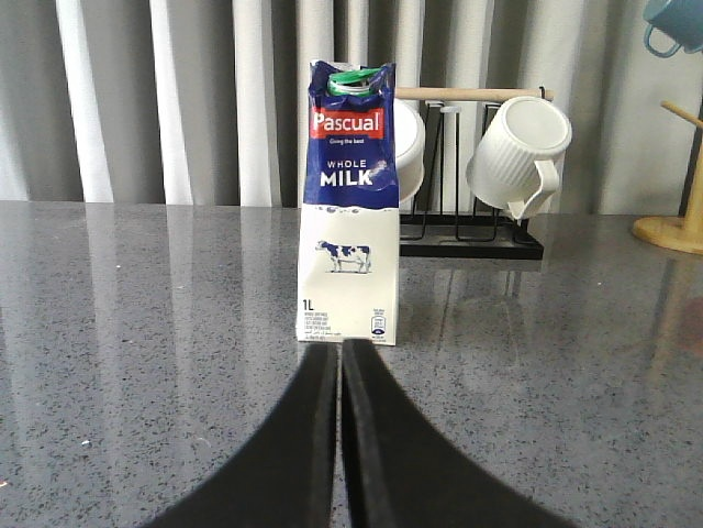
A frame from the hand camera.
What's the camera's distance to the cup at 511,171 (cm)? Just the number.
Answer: 54.6
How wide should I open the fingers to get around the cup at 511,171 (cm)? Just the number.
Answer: 8.5
